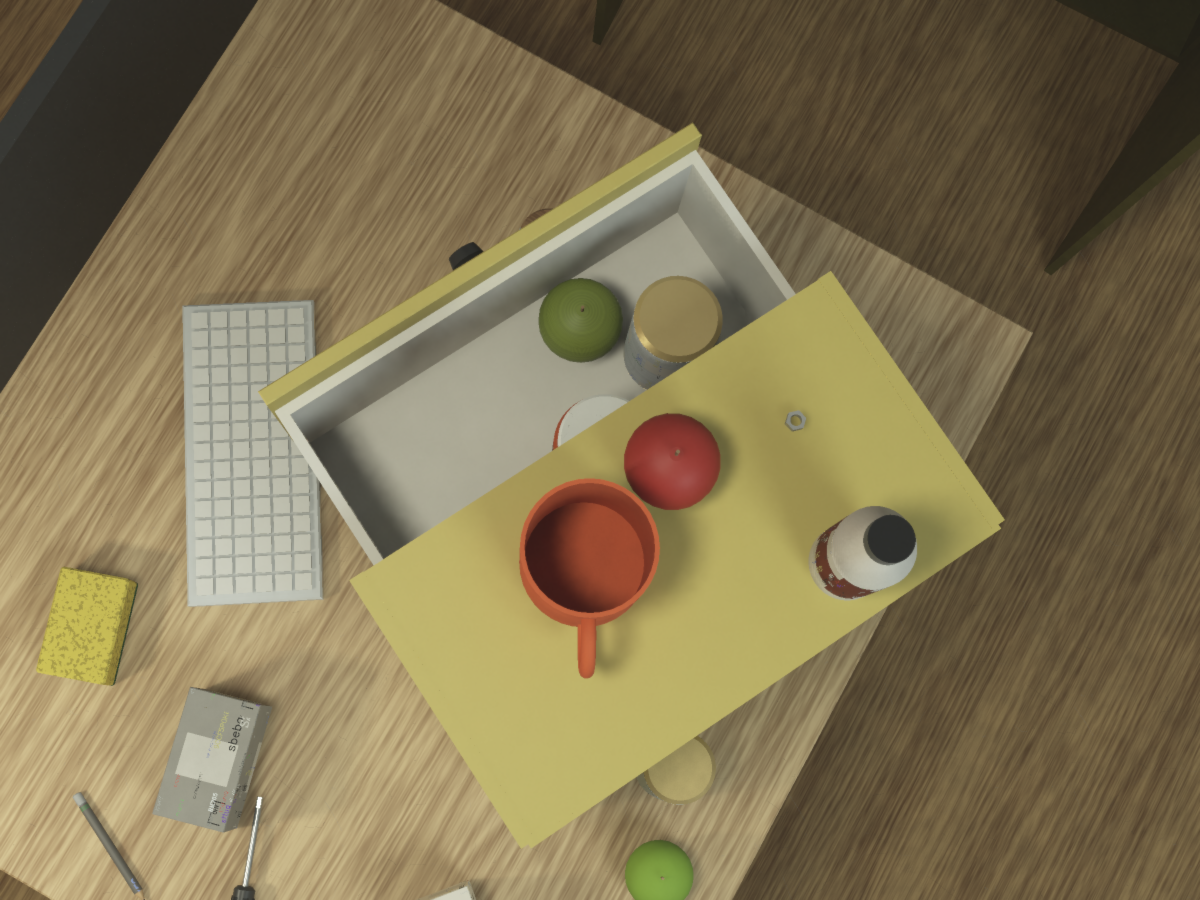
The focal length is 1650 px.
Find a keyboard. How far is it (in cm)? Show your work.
Pixel: (247, 458)
Opposite edges: (246, 303), (255, 602)
Apparent span = √((255 - 246)² + (602 - 303)²) = 299 px
True span ≈ 30.0 cm
Depth = focal length × true span / apparent span = 1650 × 30.0 / 299 = 165.6 cm
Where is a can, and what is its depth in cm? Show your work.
Pixel: (670, 328)
Opposite edges: (644, 291), (689, 361)
Apparent span = √((689 - 644)² + (361 - 291)²) = 83 px
True span ≈ 6.2 cm
Depth = focal length × true span / apparent span = 1650 × 6.2 / 83 = 123.3 cm
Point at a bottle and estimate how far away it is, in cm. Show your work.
Pixel: (863, 553)
Opposite edges: (845, 518), (880, 589)
Apparent span = √((880 - 845)² + (589 - 518)²) = 79 px
True span ≈ 5.0 cm
Depth = focal length × true span / apparent span = 1650 × 5.0 / 79 = 104.4 cm
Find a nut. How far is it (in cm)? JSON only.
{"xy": [799, 416], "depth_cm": 116.4}
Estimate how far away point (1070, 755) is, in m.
2.481
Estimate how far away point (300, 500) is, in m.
1.619
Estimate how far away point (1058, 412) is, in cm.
257.2
